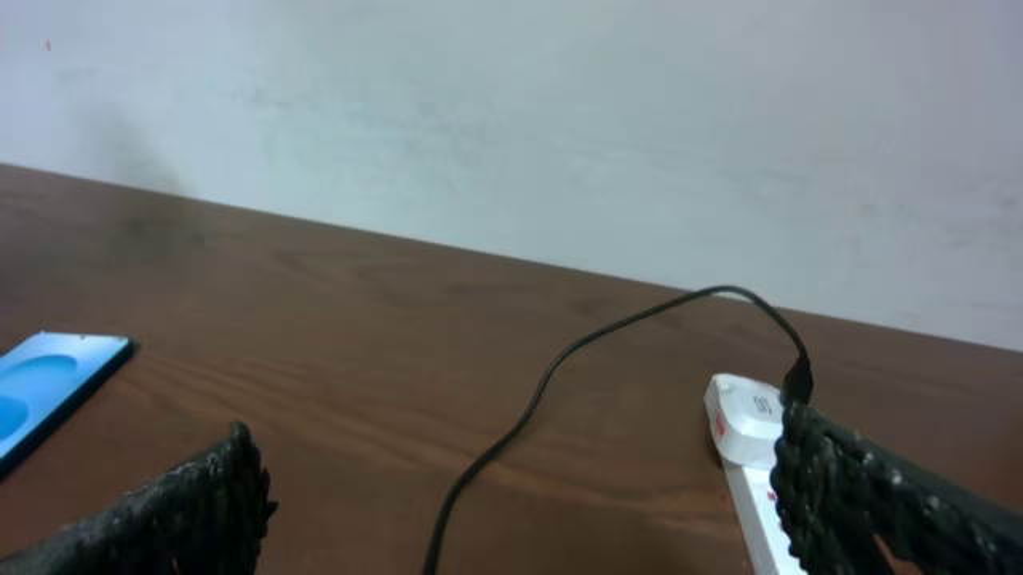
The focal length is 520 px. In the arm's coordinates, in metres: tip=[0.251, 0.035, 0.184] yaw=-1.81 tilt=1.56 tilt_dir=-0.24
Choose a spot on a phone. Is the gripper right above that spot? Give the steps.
Phone: at (58, 366)
Spot straight below the gripper: below the picture
Error right in the picture ≈ -0.300 m
Error up in the picture ≈ 0.233 m
Picture right, in the arm's axes = (cos(yaw), sin(yaw)) = (cos(-1.81), sin(-1.81)) = (-0.237, -0.972)
Picture up, in the arm's axes = (-sin(yaw), cos(yaw)) = (0.972, -0.237)
Move = error right × picture right + error up × picture up = -0.300 × (-0.237, -0.972) + 0.233 × (0.972, -0.237) = (0.298, 0.236) m
Goal = tip + move = (0.251, 0.035) + (0.298, 0.236) = (0.549, 0.271) m
Length of the move = √(0.298² + 0.236²) = 0.380 m
Lined up (within 0.02 m)? 0.380 ≥ 0.02, so no
